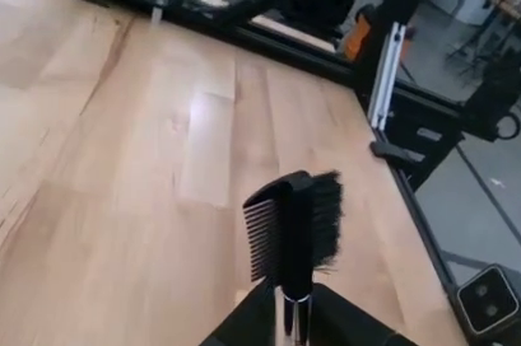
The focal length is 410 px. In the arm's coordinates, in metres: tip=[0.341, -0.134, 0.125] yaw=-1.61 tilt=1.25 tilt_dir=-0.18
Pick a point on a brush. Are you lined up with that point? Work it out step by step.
Brush: at (293, 210)
Going straight down, the gripper lands at: (293, 304)
Error right in the picture: about -0.011 m
Error up in the picture: about 0.007 m
Picture right, in the arm's axes = (cos(yaw), sin(yaw)) = (cos(-1.61), sin(-1.61)) = (-0.039, -0.999)
Picture up, in the arm's axes = (-sin(yaw), cos(yaw)) = (0.999, -0.039)
Move = error right * picture right + error up * picture up = -0.011 * (-0.039, -0.999) + 0.007 * (0.999, -0.039) = (0.007, 0.011) m
Goal = tip + move = (0.341, -0.134) + (0.007, 0.011) = (0.348, -0.123) m
Length of the move = sqrt(0.007^2 + 0.011^2) = 0.013 m
Lined up (within 0.02 m)? 0.013 < 0.02, so yes
